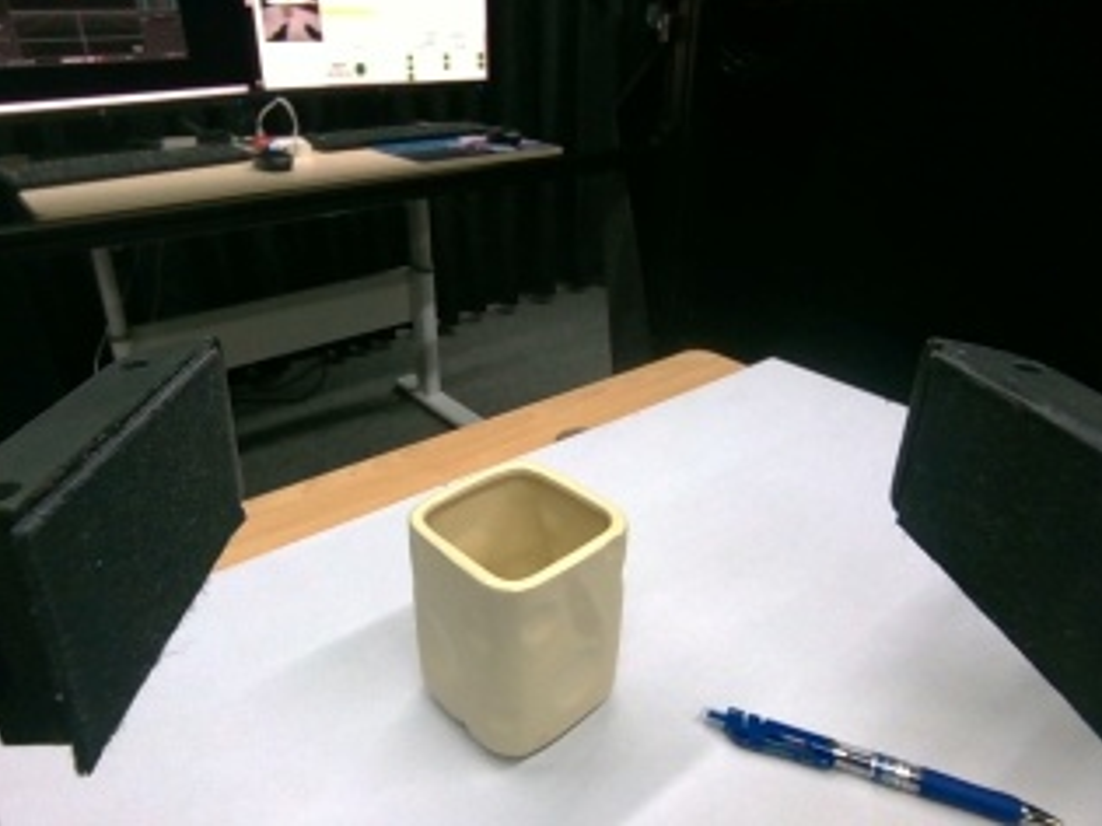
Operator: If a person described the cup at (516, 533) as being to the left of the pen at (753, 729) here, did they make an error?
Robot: no
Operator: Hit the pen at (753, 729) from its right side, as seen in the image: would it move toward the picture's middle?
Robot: yes
